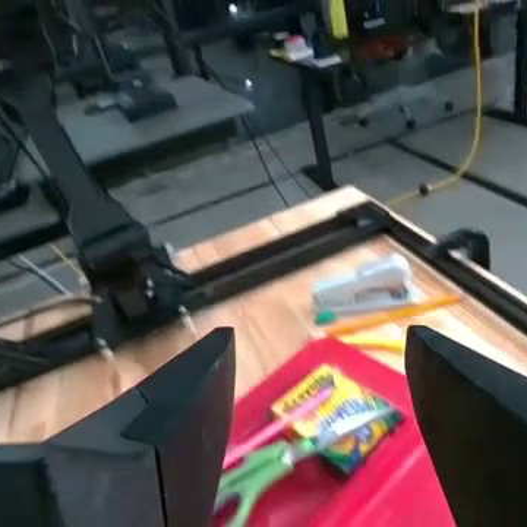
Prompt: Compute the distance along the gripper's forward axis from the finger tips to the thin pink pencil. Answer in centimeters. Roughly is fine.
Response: It's 24 centimeters.

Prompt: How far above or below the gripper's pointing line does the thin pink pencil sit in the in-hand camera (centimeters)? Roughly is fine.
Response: Nudge it 22 centimeters down.

